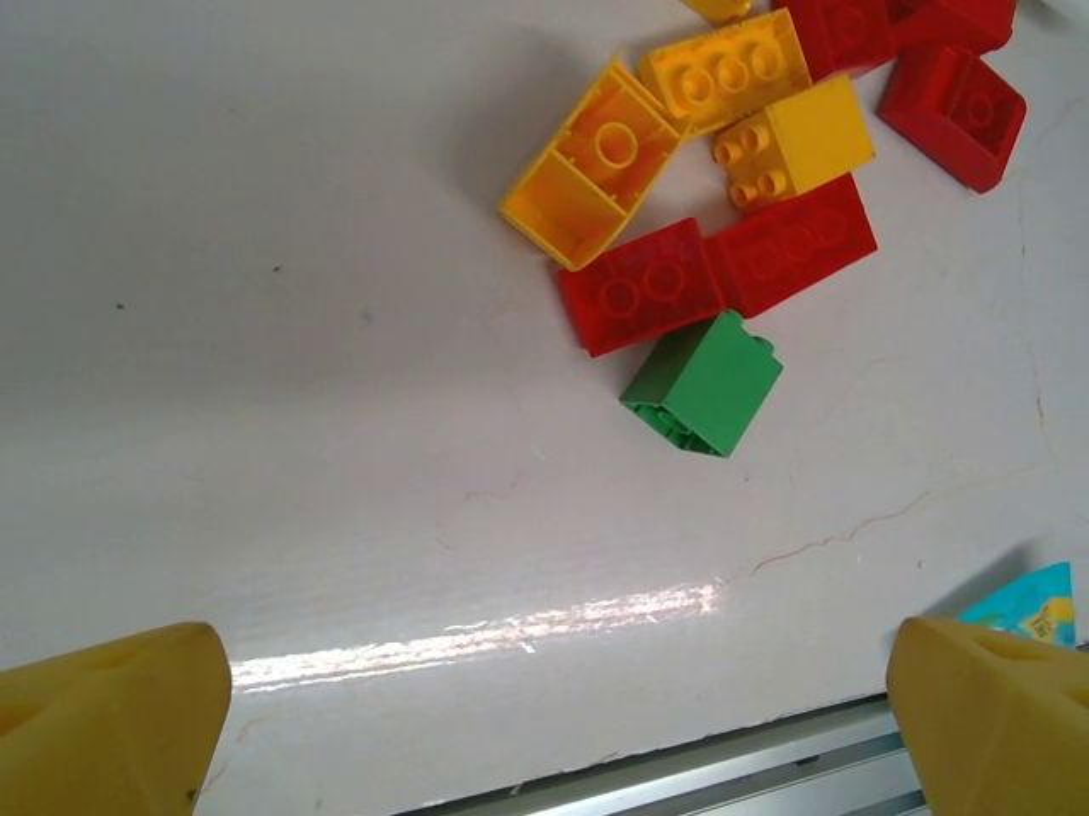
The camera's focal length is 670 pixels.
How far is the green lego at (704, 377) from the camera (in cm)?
23.6
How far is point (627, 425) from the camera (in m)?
0.24
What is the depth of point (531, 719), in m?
0.24
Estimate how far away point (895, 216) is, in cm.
28.2
